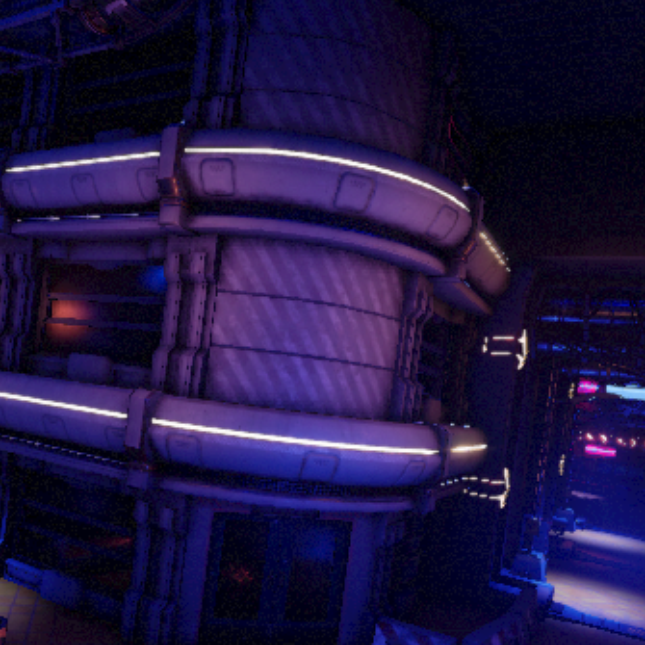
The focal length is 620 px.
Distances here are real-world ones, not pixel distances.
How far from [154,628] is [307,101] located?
9.96 metres

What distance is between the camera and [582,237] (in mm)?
16372

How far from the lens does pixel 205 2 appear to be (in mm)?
12074

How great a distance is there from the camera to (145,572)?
10.9 m

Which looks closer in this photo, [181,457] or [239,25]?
[181,457]

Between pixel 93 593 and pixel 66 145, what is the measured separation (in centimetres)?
974

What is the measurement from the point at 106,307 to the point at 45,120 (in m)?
4.59

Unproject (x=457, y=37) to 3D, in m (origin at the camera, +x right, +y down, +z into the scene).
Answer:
(2.66, -5.73, 13.91)

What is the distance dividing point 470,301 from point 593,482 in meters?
53.0

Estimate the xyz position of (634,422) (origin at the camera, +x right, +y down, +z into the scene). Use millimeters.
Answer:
(23277, 7927, 48654)

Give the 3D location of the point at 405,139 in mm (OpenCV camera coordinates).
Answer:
(1499, -3399, 12590)

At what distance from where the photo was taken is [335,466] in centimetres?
1030

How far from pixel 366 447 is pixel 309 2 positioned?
801cm

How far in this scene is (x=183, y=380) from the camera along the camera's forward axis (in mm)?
10956

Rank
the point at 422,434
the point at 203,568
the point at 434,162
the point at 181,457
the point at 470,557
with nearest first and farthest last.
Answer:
the point at 181,457 < the point at 203,568 < the point at 422,434 < the point at 434,162 < the point at 470,557

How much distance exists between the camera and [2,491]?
1289cm

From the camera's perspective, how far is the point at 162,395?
10.6 m

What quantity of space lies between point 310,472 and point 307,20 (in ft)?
26.5

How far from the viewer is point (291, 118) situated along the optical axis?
1166cm

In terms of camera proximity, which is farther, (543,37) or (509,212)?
(509,212)

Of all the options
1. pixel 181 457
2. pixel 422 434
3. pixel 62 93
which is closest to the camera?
pixel 181 457

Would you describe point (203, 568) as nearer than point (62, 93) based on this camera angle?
Yes

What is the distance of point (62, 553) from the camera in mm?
12383
